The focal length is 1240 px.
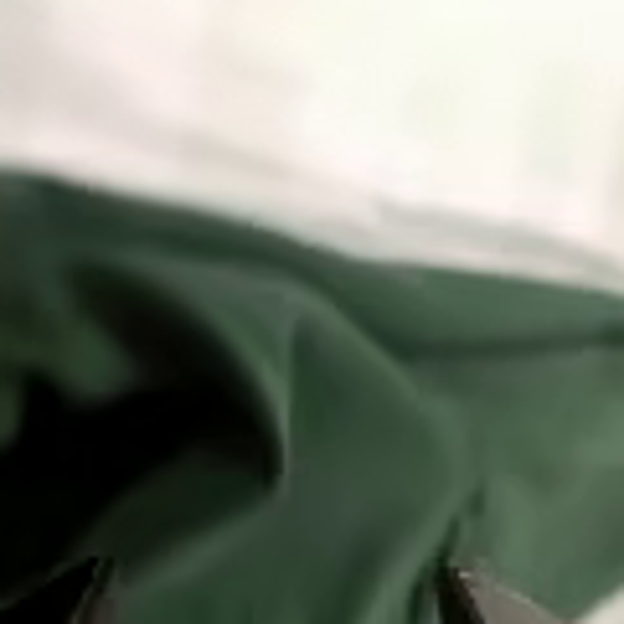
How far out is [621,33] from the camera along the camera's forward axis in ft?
1.342

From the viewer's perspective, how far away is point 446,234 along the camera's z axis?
0.342 metres

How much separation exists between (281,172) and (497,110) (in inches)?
3.93

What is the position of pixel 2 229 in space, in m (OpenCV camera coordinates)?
(-0.052, -0.014, 0.208)

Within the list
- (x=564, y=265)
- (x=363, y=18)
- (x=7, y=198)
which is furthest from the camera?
(x=564, y=265)

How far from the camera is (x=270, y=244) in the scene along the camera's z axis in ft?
0.889

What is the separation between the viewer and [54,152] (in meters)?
0.217

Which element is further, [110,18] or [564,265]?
[564,265]

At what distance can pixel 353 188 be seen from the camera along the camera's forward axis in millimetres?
298

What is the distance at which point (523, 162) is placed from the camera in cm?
37.1

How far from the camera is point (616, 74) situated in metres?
0.412

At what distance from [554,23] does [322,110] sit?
116 mm

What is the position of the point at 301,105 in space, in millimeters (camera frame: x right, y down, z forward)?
(-2, -45, 273)

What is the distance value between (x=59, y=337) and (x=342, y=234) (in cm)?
9.6

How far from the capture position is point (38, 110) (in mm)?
212

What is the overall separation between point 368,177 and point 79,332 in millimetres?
102

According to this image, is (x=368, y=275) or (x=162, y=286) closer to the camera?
(x=162, y=286)

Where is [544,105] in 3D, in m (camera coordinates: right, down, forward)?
(0.069, -0.061, 0.373)

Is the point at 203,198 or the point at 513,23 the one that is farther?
the point at 513,23

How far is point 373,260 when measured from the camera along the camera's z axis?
1.026ft

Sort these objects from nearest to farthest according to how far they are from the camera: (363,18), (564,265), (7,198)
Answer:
(7,198)
(363,18)
(564,265)

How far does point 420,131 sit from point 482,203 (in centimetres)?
4.5
